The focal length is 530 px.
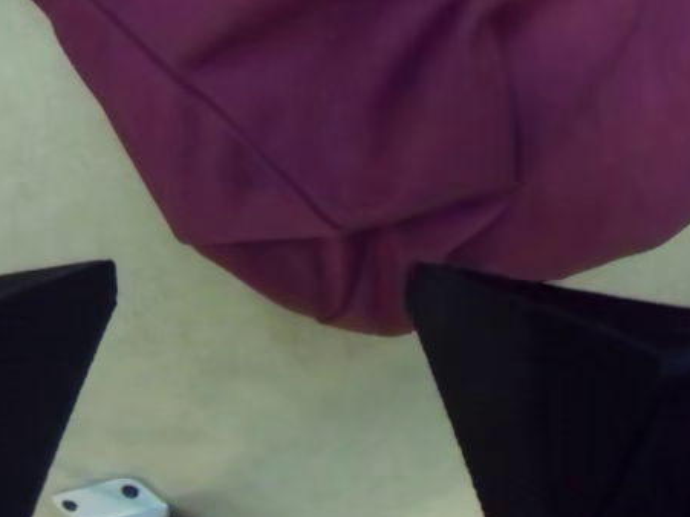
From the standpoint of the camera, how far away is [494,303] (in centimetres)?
8.5

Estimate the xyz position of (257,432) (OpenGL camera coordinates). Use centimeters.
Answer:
(-3.2, -6.9, -19.8)

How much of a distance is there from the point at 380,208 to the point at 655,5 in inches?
4.69

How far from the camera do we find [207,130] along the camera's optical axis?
120 millimetres

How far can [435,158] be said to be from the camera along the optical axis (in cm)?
13.0

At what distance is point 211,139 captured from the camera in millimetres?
121

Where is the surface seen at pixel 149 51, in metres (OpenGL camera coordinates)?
(-0.045, 0.047, -0.109)

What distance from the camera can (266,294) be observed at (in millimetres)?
155

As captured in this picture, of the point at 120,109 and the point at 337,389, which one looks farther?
the point at 337,389

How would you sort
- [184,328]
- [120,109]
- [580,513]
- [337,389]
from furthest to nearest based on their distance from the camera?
[337,389]
[184,328]
[120,109]
[580,513]

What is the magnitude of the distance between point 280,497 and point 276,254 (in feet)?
0.44

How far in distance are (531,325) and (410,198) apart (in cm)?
6.4

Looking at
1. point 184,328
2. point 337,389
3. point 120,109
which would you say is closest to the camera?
point 120,109

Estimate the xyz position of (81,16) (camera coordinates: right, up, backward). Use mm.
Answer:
(-62, 55, -103)

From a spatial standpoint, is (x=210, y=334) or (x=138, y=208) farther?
(x=210, y=334)

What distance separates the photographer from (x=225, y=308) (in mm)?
170

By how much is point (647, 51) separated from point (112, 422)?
0.24 metres

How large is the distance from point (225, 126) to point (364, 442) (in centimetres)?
14.4

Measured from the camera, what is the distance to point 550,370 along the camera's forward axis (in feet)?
0.23

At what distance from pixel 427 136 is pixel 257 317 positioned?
83 mm

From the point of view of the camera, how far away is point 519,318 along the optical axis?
0.08 metres

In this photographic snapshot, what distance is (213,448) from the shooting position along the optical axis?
200 mm

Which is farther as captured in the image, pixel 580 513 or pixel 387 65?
pixel 387 65
